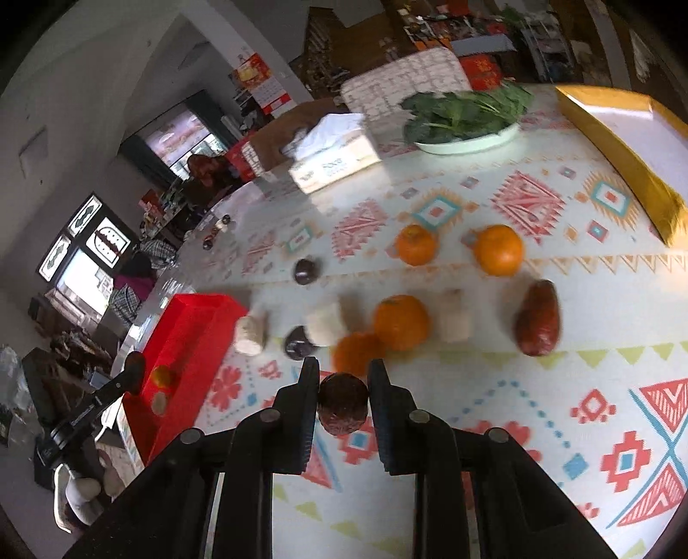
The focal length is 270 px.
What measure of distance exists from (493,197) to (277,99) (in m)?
2.702

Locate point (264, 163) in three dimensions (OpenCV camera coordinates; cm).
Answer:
(-30.9, -54.9, 95.3)

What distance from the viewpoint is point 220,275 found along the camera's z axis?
43.2 cm

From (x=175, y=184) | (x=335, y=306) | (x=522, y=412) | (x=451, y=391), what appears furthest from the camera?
(x=175, y=184)

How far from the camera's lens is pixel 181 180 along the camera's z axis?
3421 mm

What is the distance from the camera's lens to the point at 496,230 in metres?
0.145

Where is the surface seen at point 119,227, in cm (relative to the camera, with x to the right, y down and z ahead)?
(-418.6, -132.1, 358.7)

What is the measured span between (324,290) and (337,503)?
0.605 ft

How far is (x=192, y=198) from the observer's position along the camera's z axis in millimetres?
3080

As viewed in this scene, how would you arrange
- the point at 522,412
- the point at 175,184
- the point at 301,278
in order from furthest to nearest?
the point at 175,184 → the point at 301,278 → the point at 522,412

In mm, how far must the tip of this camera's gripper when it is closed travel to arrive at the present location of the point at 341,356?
31

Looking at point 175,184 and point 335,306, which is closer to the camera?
point 335,306

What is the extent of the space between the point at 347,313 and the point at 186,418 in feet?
0.710

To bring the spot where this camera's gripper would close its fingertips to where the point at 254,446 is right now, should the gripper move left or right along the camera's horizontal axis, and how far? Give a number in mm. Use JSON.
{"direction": "left", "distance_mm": 24}

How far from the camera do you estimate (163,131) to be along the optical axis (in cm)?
402.0

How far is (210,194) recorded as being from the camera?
3223 mm

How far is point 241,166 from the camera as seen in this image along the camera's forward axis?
8.350 feet

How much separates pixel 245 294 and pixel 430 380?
0.268 meters

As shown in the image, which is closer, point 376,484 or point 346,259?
point 376,484

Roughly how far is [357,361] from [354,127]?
1.211 ft

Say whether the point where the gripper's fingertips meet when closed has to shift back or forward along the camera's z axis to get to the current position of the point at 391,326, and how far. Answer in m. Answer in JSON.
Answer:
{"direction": "forward", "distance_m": 0.023}

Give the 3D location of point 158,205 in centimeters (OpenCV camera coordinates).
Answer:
(-293.0, -147.6, 334.0)

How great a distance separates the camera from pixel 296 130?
82.0cm

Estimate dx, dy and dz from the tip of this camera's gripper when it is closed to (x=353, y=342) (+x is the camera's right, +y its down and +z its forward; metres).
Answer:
(0.007, -0.009, 0.032)

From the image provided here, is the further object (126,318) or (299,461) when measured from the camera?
(126,318)

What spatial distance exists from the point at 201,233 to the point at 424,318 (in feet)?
2.807

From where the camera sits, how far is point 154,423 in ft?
0.914
